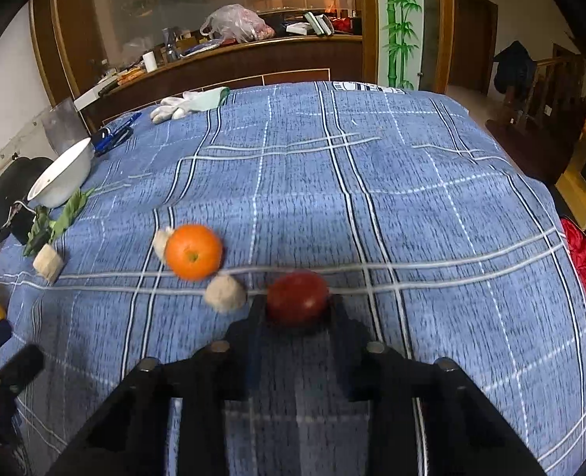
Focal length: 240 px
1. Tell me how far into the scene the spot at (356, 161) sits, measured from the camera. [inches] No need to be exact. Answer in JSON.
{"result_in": 8}
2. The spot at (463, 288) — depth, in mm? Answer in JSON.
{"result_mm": 121}
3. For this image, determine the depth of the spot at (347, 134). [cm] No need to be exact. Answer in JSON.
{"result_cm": 24}
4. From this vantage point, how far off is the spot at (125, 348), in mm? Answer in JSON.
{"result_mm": 117}
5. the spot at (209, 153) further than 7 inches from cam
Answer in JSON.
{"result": true}
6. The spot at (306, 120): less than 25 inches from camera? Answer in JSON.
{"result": true}
